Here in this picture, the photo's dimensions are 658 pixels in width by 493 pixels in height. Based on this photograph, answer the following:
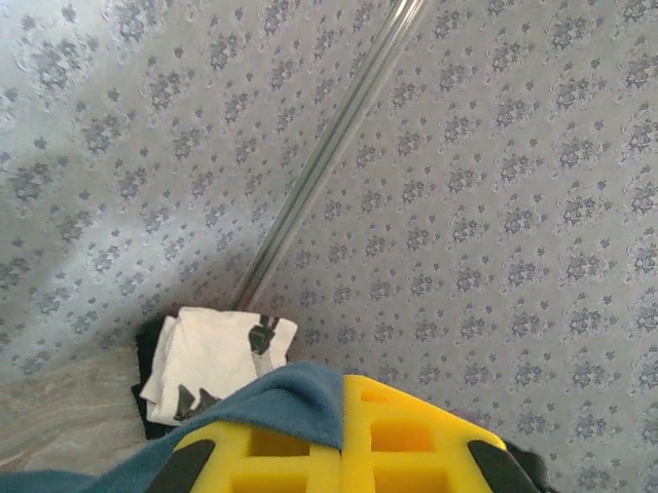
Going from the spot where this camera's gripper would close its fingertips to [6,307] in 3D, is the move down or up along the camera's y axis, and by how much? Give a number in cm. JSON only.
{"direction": "down", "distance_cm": 4.1}

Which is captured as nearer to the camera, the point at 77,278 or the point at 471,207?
the point at 77,278

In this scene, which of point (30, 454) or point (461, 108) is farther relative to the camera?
point (461, 108)

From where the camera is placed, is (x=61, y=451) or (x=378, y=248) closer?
(x=61, y=451)

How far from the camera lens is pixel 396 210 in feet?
2.472

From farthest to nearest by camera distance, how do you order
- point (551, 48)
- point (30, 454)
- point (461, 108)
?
point (461, 108), point (551, 48), point (30, 454)

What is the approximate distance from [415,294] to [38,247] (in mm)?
584

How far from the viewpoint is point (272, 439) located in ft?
0.235

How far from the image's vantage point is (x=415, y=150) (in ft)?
2.364

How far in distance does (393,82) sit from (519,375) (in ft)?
1.819

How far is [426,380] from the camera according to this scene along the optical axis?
2.507 feet

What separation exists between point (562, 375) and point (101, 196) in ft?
2.376

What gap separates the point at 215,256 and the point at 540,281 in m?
0.577

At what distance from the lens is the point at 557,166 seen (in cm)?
61.1

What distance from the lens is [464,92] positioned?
0.667 meters

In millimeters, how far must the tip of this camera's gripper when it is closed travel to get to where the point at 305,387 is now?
15

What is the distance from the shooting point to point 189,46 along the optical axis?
45.5cm

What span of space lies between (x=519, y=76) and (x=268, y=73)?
38.5cm

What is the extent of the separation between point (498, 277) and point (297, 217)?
412mm

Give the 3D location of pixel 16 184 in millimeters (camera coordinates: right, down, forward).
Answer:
(-328, -65, 412)

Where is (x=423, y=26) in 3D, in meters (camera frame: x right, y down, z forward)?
(0.152, -0.378, 0.684)

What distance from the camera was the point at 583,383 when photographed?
62.7 cm

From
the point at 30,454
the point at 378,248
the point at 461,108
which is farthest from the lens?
the point at 378,248

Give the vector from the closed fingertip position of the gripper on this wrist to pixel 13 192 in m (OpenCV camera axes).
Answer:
(-0.335, -0.092, 0.323)

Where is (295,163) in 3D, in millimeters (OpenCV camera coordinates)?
(-74, -160, 775)

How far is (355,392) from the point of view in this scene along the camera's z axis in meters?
0.080

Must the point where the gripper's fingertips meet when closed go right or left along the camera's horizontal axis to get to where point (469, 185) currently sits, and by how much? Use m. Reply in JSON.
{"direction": "right", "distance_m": 0.228}
